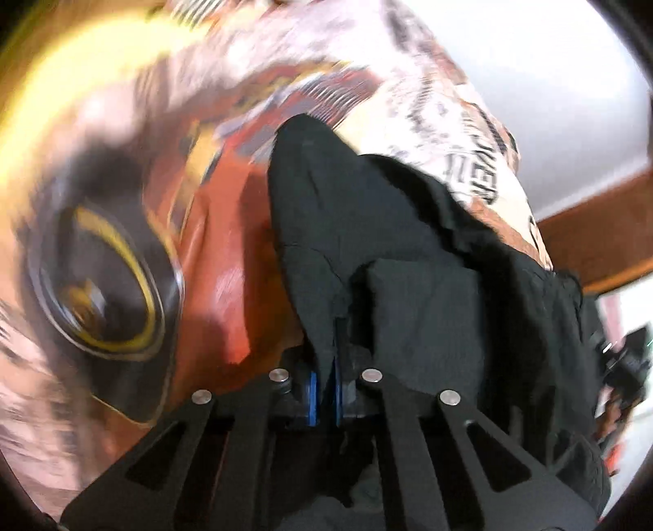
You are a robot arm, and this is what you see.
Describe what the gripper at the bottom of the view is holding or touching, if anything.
The gripper appears to be holding a piece of black cloth that looks like a garment.
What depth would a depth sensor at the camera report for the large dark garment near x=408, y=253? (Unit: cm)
16.3
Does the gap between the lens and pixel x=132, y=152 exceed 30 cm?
No.
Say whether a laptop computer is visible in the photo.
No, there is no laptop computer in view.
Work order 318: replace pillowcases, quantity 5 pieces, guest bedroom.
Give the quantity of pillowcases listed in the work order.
5 pieces
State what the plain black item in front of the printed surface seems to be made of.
It seems to be made of woven fabric.
